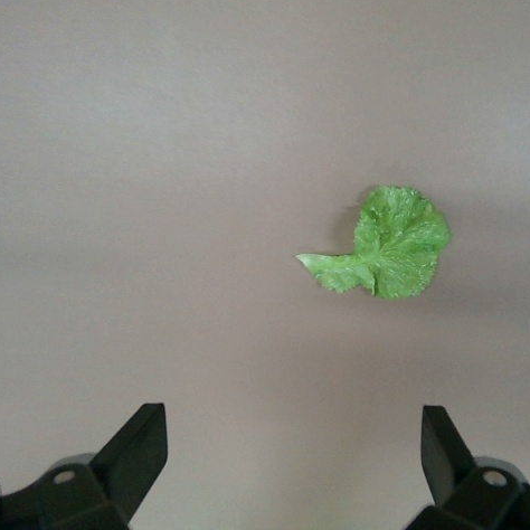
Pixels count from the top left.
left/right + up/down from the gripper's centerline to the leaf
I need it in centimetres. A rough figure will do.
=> 10 cm right, then 7 cm up
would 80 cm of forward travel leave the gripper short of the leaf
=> no
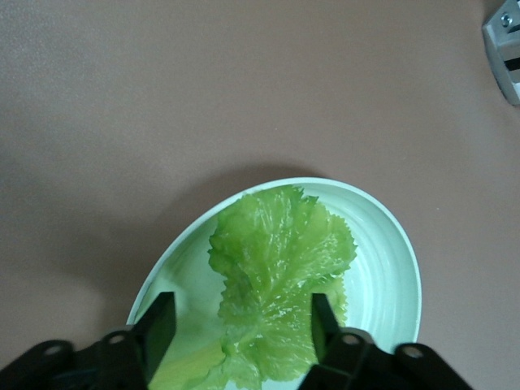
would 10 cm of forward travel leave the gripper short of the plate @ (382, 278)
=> no
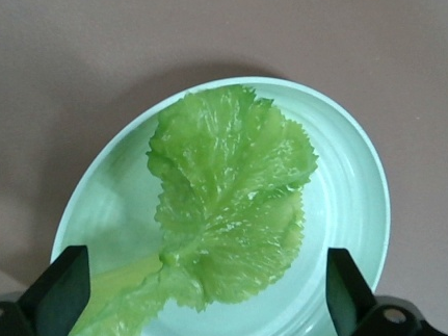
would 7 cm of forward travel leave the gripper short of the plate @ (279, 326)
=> yes
